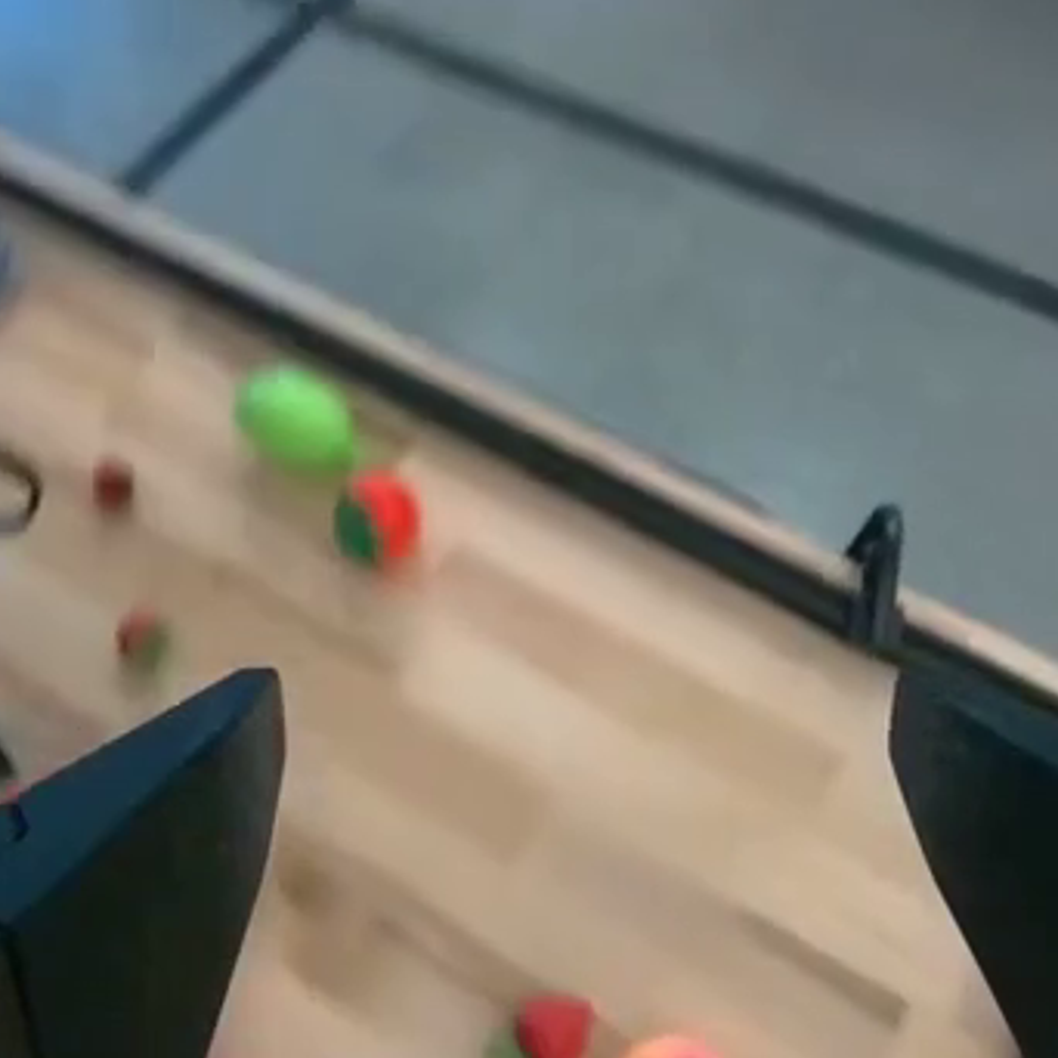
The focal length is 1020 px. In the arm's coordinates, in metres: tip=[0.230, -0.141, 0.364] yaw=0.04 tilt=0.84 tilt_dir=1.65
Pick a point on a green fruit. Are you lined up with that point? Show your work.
Green fruit: at (295, 419)
Spot straight below the gripper: (581, 979)
Offset right in the picture ≈ -0.143 m
Offset up in the picture ≈ 0.268 m
Picture right, in the arm's axes = (cos(yaw), sin(yaw)) = (cos(0.04), sin(0.04)) = (0.999, 0.040)
Picture up, in the arm's axes = (-sin(yaw), cos(yaw)) = (-0.040, 0.999)
Move = offset right · picture right + offset up · picture up = -0.143 · (0.999, 0.040) + 0.268 · (-0.040, 0.999) = (-0.154, 0.262) m
Goal = tip + move = (0.230, -0.141) + (-0.154, 0.262) = (0.076, 0.121) m
Length of the move = √((-0.154)² + 0.262²) = 0.304 m
Lined up (within 0.02 m)? 0.304 ≥ 0.02, so no
